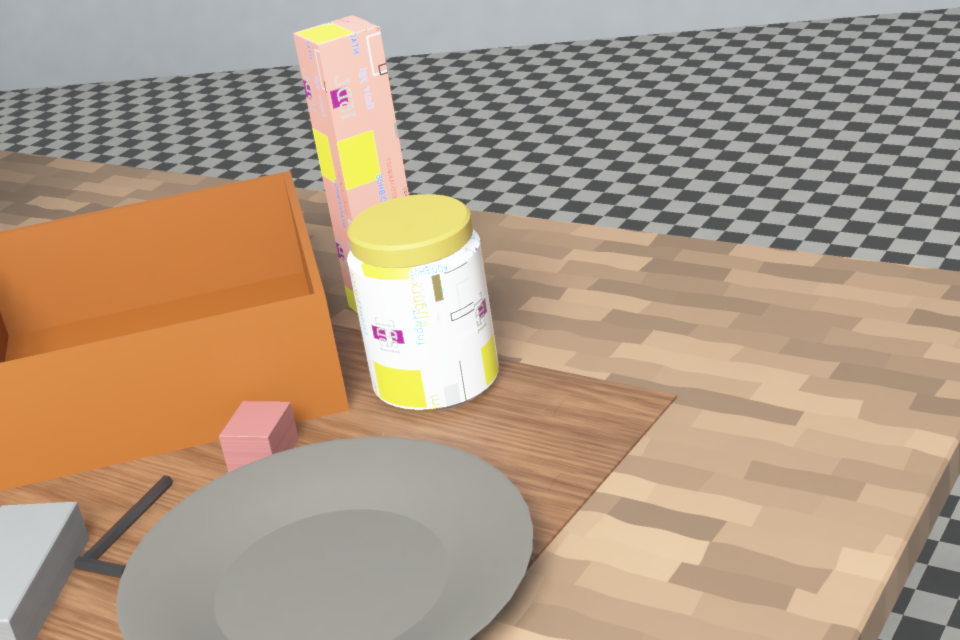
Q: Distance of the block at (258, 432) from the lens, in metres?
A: 0.846 meters
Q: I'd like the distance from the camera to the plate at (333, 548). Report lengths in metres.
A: 0.777 meters
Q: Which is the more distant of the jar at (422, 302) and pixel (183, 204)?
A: Pixel (183, 204)
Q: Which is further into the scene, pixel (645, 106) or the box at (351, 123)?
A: Pixel (645, 106)
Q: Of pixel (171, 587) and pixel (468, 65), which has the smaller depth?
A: Pixel (171, 587)
